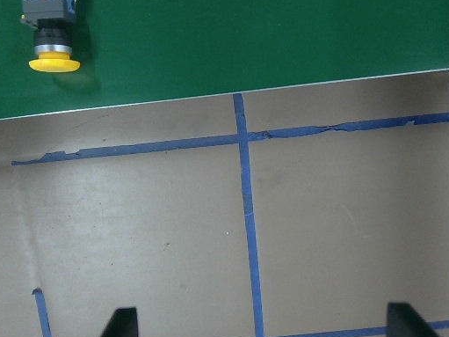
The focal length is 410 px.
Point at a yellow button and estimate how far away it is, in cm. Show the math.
Location: (52, 34)
Edge pixels: (21, 22), (76, 18)
Apparent size = √((76 − 21)² + (22 − 18)²) = 55 px
Physical size ≈ 4.4 cm
Depth = focal length × physical size ÷ apparent size = 410 × 4.4 ÷ 55 = 32.8 cm
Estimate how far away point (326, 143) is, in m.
0.439
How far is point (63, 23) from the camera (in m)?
0.342
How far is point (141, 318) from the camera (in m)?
0.476
